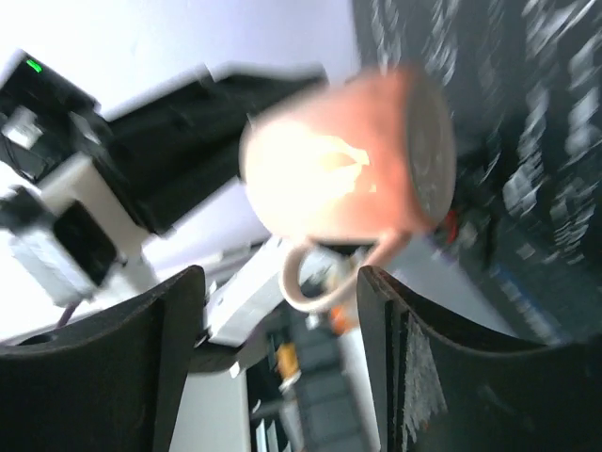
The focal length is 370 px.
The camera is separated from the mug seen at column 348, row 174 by 0.156 metres.
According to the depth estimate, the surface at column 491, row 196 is 0.299 metres from the camera.
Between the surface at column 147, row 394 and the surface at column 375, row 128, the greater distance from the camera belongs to the surface at column 375, row 128.
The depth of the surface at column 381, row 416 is 0.111 metres.
